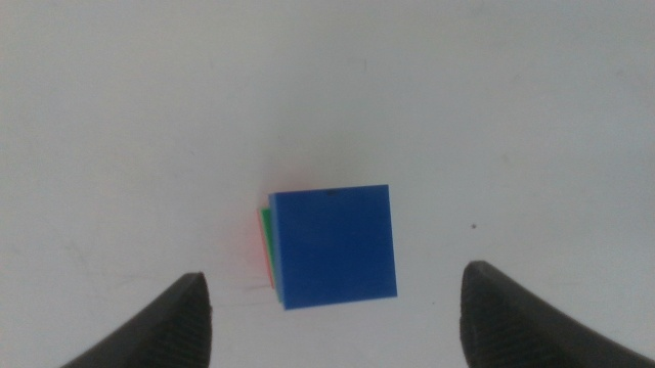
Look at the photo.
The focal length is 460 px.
The blue cube is located 0.081 metres from the end effector's fingertips.
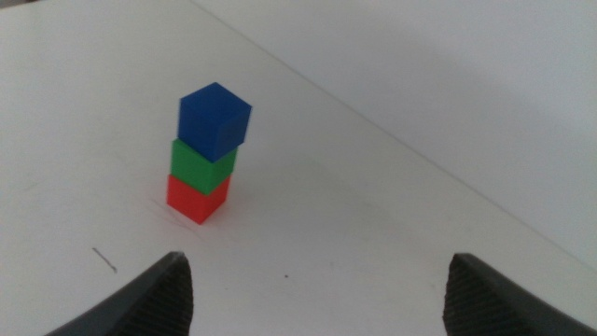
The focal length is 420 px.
The green cube @ [201, 173] is located 0.339 metres from the end effector's fingertips.
